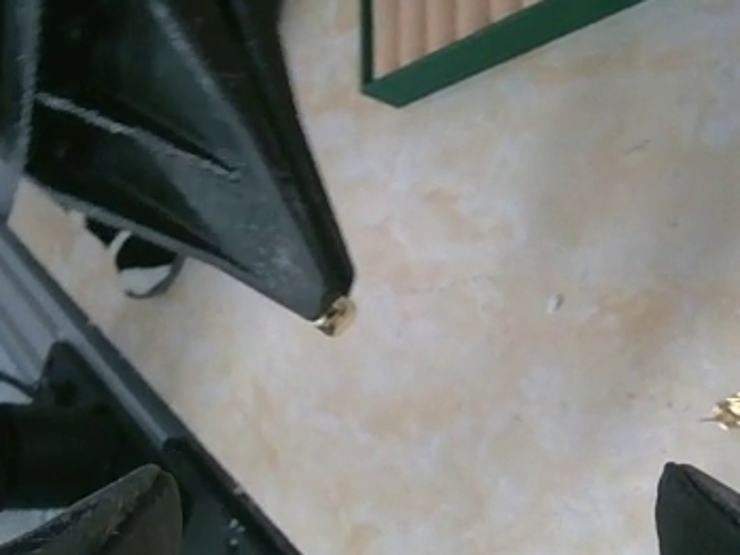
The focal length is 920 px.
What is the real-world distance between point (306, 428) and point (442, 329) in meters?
0.097

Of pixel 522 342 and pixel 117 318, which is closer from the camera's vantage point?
pixel 522 342

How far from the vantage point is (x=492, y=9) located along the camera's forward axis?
0.367 meters

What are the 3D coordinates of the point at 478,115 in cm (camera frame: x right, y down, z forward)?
(4.6, -6.7, 38.8)

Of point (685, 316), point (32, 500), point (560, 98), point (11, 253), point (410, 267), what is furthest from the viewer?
point (11, 253)

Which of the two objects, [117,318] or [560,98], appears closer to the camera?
[560,98]

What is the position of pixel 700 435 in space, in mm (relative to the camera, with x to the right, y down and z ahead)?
(109, 52, 292)

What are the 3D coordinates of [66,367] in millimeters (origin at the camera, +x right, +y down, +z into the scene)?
(-199, 61, 619)

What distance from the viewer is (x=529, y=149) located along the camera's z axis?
366 millimetres

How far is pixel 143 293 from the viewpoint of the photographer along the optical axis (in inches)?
21.66

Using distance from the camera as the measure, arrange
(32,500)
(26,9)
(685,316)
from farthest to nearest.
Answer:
1. (32,500)
2. (685,316)
3. (26,9)

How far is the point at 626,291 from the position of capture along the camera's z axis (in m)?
0.322

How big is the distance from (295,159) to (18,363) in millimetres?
550

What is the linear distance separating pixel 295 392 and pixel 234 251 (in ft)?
0.795

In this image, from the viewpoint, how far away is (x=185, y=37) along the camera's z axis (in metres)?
0.196

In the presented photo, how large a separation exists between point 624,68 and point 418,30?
0.097 meters

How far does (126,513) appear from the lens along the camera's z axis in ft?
0.402

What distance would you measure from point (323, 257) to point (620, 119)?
17.2cm

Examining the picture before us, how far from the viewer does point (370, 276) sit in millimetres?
424

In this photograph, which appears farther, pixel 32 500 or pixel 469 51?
pixel 32 500

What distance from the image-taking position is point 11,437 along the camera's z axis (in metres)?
0.513

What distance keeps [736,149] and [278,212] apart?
0.172 meters

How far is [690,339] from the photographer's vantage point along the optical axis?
0.300 meters
